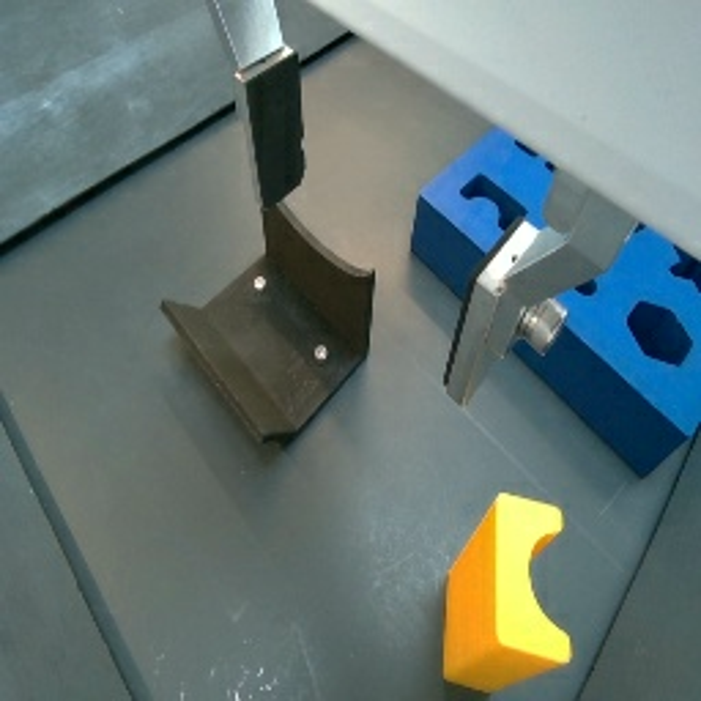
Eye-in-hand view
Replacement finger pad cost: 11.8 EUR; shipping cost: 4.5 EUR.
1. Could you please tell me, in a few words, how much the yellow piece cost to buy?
I can't tell from the photo.
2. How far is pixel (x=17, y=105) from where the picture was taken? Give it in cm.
38.9
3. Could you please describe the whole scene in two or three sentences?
Two metal gripper fingers reach over a dark grey surface. Below them are a dark bracket-like piece with two screws, a blue block with shaped holes, and a yellow block with a curved notch. The surface has some scratches and pale marks.
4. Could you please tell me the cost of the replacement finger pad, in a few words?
11.8 EUR
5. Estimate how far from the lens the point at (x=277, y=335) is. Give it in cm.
34.4
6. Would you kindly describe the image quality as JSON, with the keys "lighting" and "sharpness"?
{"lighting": "adequate, with some soft reflections", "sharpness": "slightly soft"}
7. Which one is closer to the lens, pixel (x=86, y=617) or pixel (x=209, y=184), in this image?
pixel (x=86, y=617)
